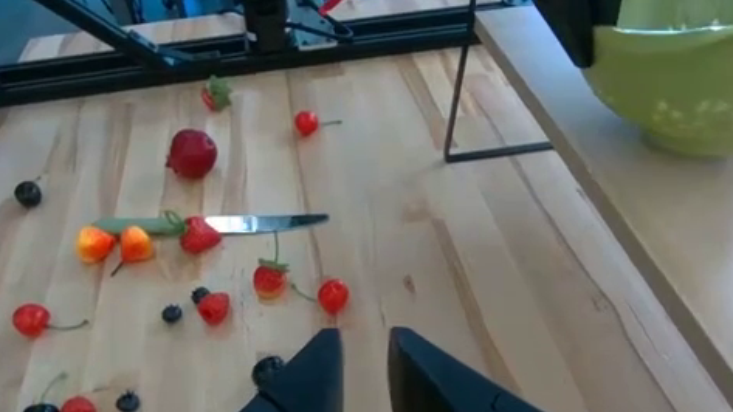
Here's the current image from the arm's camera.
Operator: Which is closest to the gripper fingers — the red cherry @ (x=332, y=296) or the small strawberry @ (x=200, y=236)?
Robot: red cherry
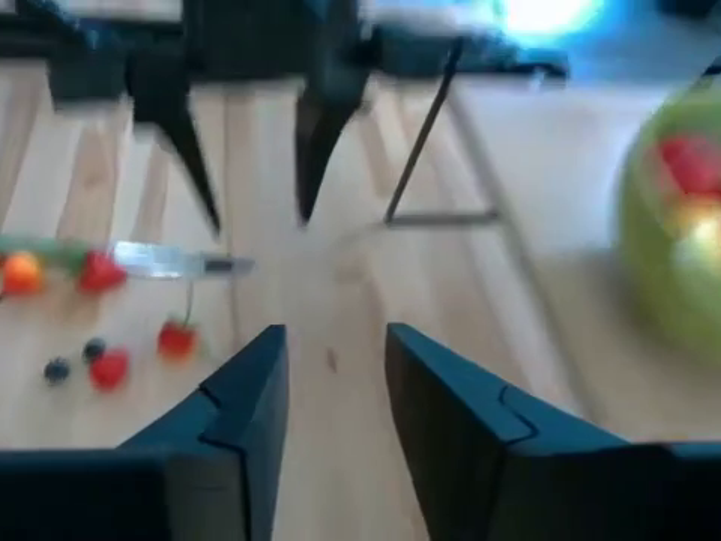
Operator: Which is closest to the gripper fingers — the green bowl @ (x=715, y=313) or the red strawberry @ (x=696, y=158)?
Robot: green bowl
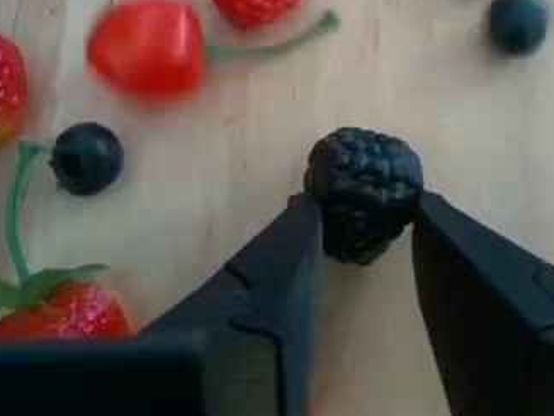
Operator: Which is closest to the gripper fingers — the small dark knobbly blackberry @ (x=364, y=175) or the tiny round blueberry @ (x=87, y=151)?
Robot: small dark knobbly blackberry
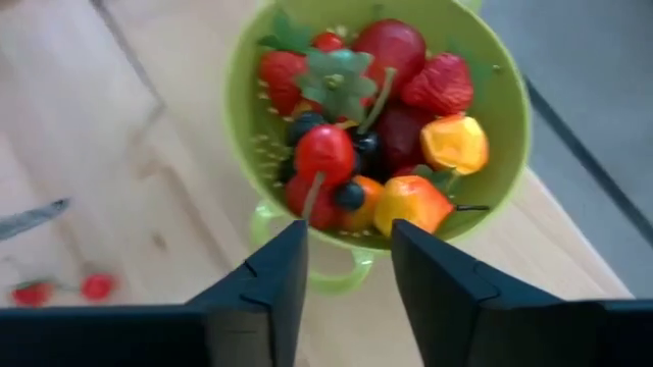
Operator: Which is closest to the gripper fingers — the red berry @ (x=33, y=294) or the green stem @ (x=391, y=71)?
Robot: green stem
